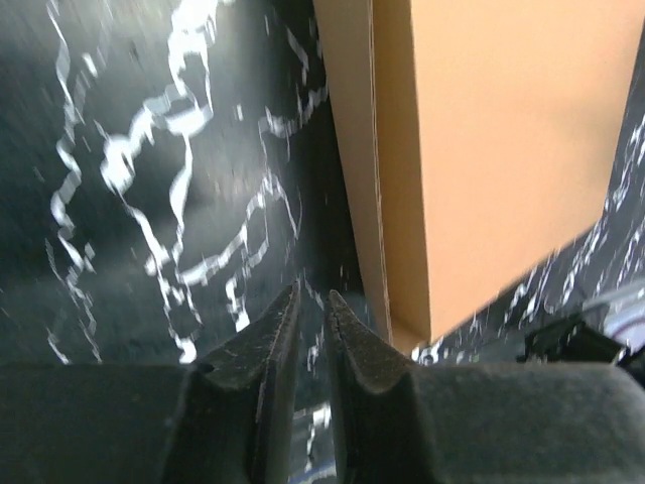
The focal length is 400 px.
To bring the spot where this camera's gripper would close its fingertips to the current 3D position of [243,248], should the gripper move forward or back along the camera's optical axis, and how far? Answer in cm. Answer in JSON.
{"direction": "forward", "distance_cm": 6.2}

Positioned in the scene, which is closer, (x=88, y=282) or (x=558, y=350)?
(x=88, y=282)

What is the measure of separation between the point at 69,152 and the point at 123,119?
2.4cm

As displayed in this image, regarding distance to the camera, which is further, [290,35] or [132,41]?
[290,35]

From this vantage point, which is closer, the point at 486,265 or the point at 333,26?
the point at 333,26

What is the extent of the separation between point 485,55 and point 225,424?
17.6cm

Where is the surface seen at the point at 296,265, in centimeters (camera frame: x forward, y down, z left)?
(23.5, 1.2, 1.1)

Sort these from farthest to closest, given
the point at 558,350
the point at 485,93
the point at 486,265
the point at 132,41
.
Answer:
1. the point at 558,350
2. the point at 486,265
3. the point at 485,93
4. the point at 132,41

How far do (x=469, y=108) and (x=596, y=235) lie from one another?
0.39 m

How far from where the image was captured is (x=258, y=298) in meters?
0.23

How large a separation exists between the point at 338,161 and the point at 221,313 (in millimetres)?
107

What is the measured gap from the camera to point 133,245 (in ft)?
0.59

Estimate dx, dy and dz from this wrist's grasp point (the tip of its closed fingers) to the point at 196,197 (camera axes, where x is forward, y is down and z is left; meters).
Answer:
(0.038, -0.041, 0.055)

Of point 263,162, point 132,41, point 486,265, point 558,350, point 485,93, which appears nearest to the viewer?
point 132,41

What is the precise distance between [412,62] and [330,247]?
0.12 metres

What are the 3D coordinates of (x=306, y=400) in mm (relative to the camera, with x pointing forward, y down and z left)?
(288, 114, 6)

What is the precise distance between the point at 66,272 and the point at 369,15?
0.16 m

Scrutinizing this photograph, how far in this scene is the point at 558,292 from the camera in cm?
45.9

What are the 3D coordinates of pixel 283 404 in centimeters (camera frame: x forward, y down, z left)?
(8.7, 3.5, 0.7)

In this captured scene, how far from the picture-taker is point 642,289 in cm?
64.0

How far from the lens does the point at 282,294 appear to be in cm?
13.1

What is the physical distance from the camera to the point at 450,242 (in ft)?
0.66

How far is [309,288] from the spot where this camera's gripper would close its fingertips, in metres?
0.10

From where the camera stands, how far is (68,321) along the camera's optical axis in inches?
6.96

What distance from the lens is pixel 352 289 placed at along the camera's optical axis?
26.8cm

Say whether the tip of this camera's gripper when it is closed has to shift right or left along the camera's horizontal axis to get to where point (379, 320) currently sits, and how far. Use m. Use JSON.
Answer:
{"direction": "right", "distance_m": 0.040}

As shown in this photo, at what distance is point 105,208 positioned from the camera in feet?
0.55
